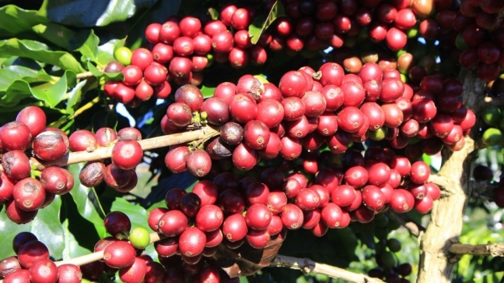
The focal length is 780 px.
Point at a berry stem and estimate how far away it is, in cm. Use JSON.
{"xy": [143, 143], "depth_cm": 32.8}
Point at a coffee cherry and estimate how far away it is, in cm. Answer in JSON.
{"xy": [50, 145], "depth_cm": 31.4}
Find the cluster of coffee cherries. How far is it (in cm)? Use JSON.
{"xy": [320, 115], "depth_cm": 36.7}
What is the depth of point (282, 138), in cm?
35.9
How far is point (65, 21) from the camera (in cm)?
45.2
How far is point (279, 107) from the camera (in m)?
0.340
